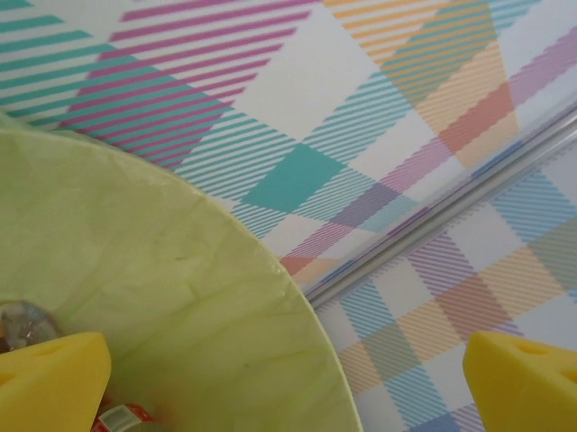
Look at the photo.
The red-labelled bottle at (x=122, y=418) lies at roughly 267 mm from the camera.
The distance between the lens and the point at (x=499, y=326) is 585 mm.
Relative to the point at (x=107, y=42), the liner at (x=154, y=271) is further back by 83 mm.
The distance from the camera to the point at (x=133, y=59) is 192 mm.
Along the camera's viewing axis, the point at (x=467, y=156) is 509 mm out.
